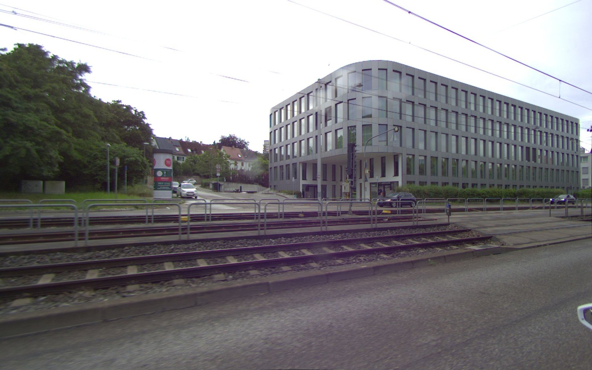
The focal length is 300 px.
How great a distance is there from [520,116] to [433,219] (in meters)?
58.7

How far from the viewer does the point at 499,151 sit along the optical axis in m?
53.2

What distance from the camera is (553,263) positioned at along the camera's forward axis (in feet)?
19.9

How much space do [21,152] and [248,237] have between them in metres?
18.0

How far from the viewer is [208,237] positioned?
794 centimetres

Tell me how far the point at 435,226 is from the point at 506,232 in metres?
2.54

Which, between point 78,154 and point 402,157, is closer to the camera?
point 78,154

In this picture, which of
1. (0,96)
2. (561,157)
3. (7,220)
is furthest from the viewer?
(561,157)

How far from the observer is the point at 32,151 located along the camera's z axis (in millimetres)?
18370

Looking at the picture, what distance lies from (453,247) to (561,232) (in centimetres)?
627

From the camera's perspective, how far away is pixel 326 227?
32.0 feet

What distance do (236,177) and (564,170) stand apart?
7467cm

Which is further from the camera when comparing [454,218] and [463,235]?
[454,218]

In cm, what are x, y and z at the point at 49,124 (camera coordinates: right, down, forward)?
(-1651, -400, 2016)

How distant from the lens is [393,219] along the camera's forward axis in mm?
13166

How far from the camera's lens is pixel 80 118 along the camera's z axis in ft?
96.1

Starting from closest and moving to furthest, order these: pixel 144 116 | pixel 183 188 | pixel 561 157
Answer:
1. pixel 183 188
2. pixel 144 116
3. pixel 561 157

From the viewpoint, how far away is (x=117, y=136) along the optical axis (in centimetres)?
3530

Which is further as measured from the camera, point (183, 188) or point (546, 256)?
point (183, 188)

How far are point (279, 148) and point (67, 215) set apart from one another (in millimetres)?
46795

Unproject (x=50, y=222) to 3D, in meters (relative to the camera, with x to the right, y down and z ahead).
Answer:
(-8.78, 1.21, 10.76)

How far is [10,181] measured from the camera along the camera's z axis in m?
26.5

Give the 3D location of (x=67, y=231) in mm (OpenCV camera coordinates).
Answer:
(-6786, 1244, 8947)
